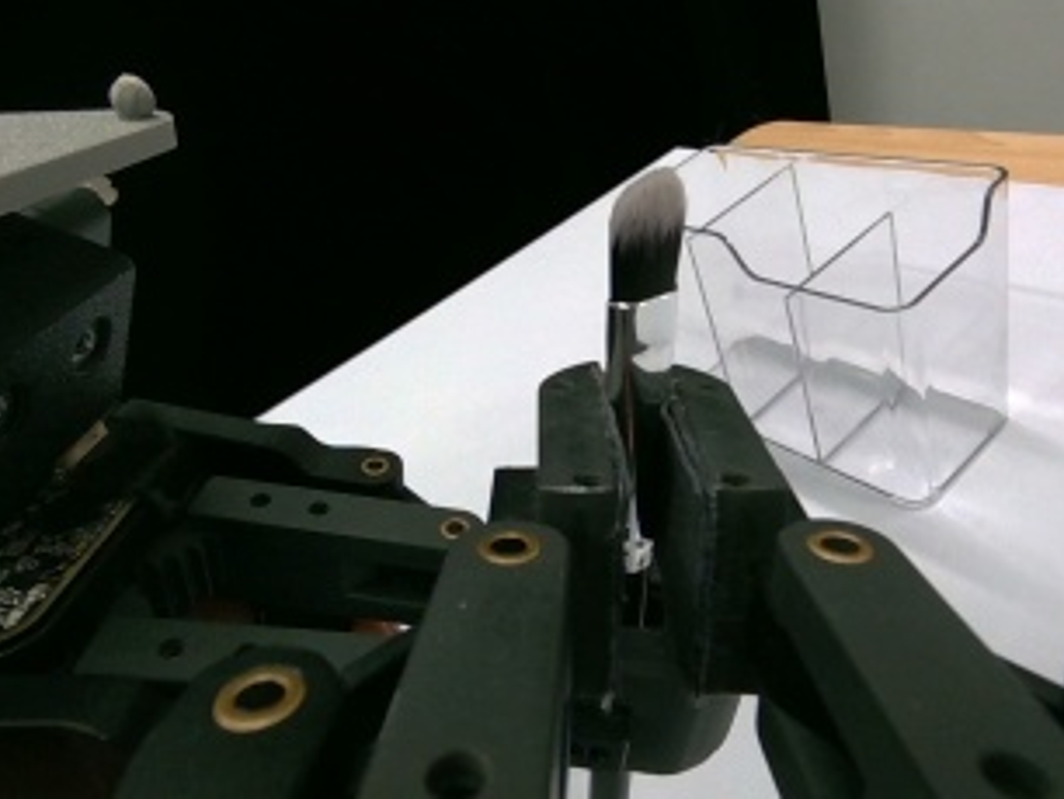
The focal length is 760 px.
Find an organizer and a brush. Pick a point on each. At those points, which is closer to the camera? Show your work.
Organizer: pixel (846, 248), depth: about 26.4 cm
Brush: pixel (631, 335), depth: about 10.2 cm
Compare the depths: 10.2 < 26.4
Answer: brush
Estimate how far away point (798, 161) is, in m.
0.291
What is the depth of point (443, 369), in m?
0.455
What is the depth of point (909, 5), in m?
1.333
